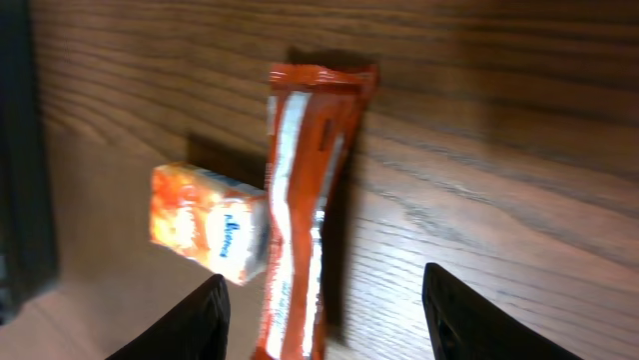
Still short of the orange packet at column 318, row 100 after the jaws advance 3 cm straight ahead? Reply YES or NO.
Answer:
YES.
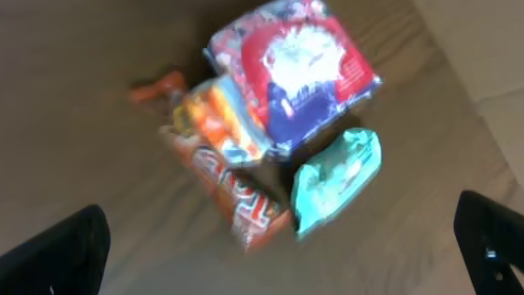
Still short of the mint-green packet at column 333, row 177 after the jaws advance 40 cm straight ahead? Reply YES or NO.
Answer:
NO.
